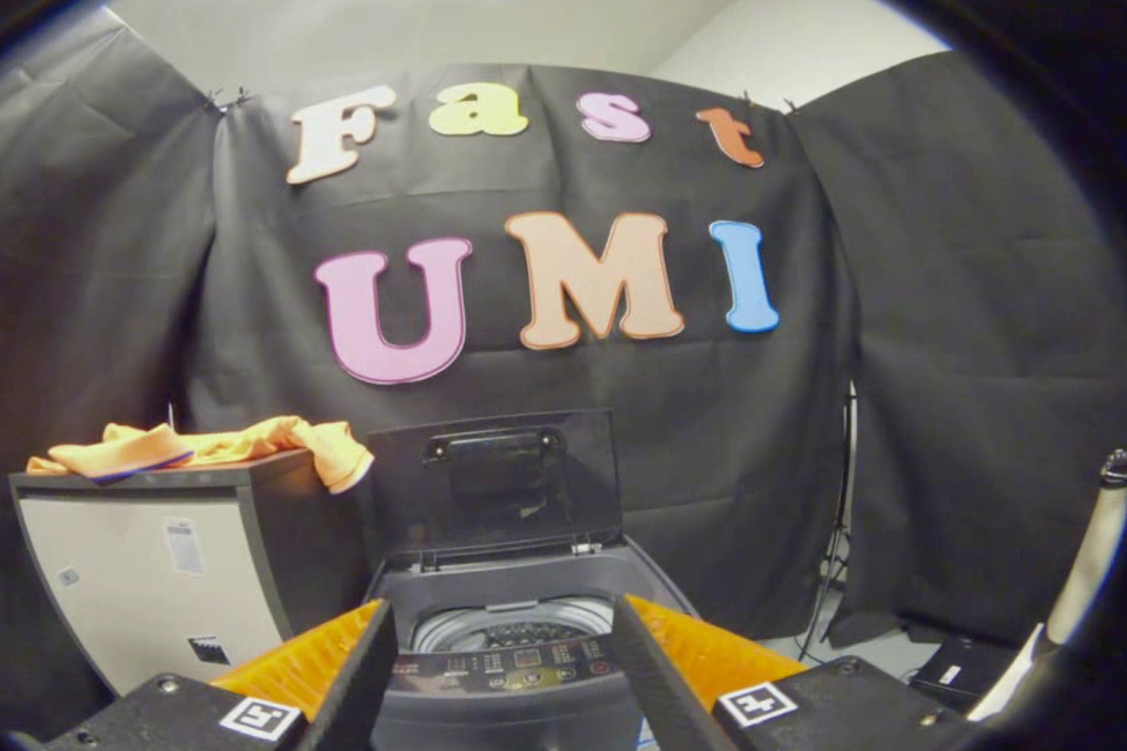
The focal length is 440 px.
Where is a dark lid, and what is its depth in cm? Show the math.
Pixel: (487, 484)
Edge pixels: (368, 494), (616, 472)
Apparent size = sqrt((616 - 368)^2 + (494 - 472)^2) = 249 px
True size ≈ 34.8 cm
Depth = focal length * true size / apparent size = 440 * 34.8 / 249 = 61.5 cm
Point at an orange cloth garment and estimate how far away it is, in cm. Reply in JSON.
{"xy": [133, 450], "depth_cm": 27.2}
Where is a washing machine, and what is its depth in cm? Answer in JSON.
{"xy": [516, 750], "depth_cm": 33.2}
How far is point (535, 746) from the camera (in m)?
0.33
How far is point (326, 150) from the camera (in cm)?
71.8
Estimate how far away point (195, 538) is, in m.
0.28
